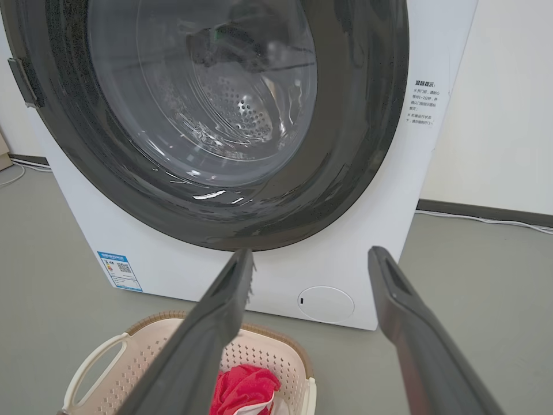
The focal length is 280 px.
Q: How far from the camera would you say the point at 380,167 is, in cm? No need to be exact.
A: 40 cm
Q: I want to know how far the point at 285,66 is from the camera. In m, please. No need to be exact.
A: 0.39 m
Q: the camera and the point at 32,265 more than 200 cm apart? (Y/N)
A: N
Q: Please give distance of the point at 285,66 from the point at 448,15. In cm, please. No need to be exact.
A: 20 cm
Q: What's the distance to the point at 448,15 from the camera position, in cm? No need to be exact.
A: 30 cm
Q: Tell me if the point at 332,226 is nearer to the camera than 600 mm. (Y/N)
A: Y
